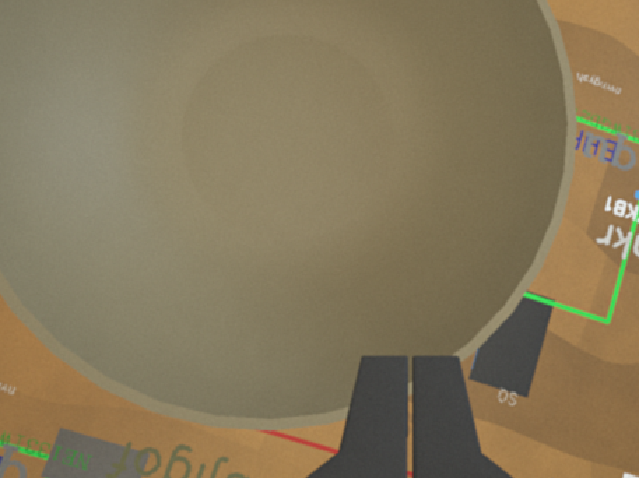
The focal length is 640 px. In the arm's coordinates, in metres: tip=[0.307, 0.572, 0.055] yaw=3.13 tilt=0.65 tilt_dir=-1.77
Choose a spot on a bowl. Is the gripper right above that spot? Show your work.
Bowl: pixel (260, 123)
Going straight down, the gripper lands at: (365, 314)
Error right in the picture: about -0.037 m
Error up in the picture: about 0.064 m
Picture right, in the arm's axes = (cos(yaw), sin(yaw)) = (cos(3.13), sin(3.13)) = (-1.000, 0.012)
Picture up, in the arm's axes = (-sin(yaw), cos(yaw)) = (-0.012, -1.000)
Move = error right * picture right + error up * picture up = -0.037 * (-1.000, 0.012) + 0.064 * (-0.012, -1.000) = (0.036, -0.064) m
Goal = tip + move = (0.307, 0.572) + (0.036, -0.064) = (0.343, 0.508) m
Length of the move = sqrt(0.036^2 + (-0.064)^2) = 0.073 m
Lined up (within 0.02 m)? 0.073 >= 0.02, so no
